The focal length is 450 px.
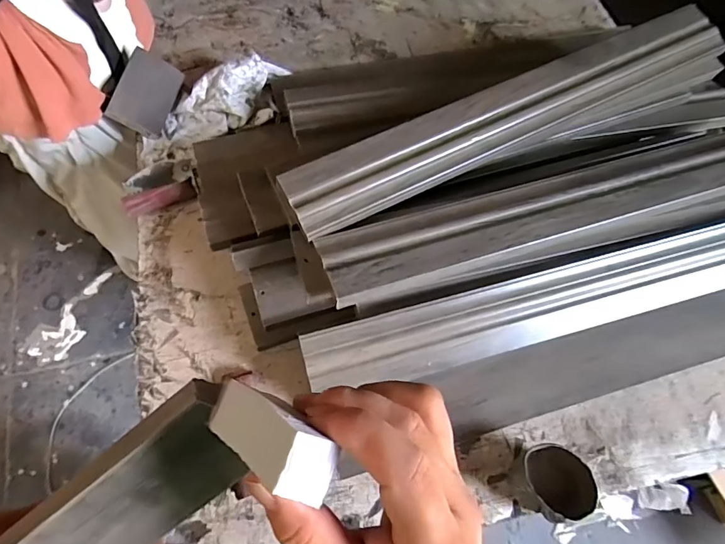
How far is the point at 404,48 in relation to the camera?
705 millimetres

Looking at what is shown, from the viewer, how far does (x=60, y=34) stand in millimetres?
488

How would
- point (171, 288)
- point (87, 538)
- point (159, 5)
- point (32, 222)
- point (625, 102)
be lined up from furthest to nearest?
point (32, 222)
point (159, 5)
point (625, 102)
point (171, 288)
point (87, 538)

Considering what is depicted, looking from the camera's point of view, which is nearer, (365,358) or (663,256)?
(365,358)

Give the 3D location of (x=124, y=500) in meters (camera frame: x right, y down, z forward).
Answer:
(-0.124, 0.119, 0.228)

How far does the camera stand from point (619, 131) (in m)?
0.60

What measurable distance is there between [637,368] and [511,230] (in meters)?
0.21

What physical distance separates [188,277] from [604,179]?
48.3cm

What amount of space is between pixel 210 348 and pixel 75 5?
16.49 inches

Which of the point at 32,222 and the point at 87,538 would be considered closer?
the point at 87,538

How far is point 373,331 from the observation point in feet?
1.49

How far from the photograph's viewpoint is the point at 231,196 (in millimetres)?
500

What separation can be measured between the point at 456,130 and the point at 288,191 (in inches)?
7.78

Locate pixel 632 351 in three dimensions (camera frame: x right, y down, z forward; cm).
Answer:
(28.7, 8.5, 51.0)

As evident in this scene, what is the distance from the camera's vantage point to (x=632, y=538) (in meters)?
1.14

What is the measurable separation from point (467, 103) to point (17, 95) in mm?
514

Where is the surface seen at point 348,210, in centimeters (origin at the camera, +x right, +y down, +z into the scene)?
(-1.5, -6.2, 45.4)

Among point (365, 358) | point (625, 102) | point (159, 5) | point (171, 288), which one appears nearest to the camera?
point (365, 358)

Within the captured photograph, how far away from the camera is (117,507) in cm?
22.9

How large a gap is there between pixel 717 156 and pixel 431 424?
21.72 inches

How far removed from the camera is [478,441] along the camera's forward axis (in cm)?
48.1

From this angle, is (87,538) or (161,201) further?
(161,201)

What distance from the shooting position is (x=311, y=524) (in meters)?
0.17
